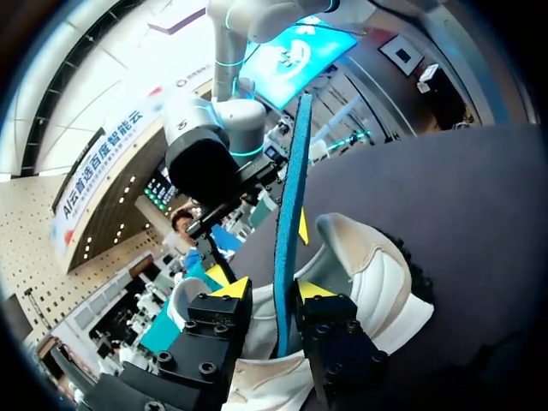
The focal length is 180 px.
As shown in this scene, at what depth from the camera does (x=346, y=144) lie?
3.68m

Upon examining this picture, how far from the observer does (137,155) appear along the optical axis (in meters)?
4.93

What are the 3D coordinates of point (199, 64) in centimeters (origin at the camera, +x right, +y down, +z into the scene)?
(-276.0, -546.1, 476.0)

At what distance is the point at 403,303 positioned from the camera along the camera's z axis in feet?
0.30

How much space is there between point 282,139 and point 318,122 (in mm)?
1933

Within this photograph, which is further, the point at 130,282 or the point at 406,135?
the point at 130,282

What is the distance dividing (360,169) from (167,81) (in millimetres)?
7264

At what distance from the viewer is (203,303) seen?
0.08 metres

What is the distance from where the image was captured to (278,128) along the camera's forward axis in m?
2.75

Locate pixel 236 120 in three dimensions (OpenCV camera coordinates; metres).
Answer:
(-0.067, -0.167, 0.305)

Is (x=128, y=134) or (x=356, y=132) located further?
(x=128, y=134)

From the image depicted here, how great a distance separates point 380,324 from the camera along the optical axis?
0.275ft

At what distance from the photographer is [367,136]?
8.696 feet

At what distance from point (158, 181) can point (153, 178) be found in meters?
0.29

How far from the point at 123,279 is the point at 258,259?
290.14 inches

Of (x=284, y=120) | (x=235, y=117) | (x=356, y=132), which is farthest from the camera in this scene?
(x=356, y=132)

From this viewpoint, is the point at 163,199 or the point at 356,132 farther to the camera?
the point at 163,199

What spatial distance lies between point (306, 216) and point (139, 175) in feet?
24.78

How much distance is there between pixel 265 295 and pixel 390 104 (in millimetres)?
1900

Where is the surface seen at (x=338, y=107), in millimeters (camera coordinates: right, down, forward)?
(1415, -2188, 3249)

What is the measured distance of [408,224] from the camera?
18.3 cm

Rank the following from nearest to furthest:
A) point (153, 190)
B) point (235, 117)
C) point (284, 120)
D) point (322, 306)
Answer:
point (322, 306) → point (235, 117) → point (284, 120) → point (153, 190)

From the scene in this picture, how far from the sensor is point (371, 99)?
4.606ft
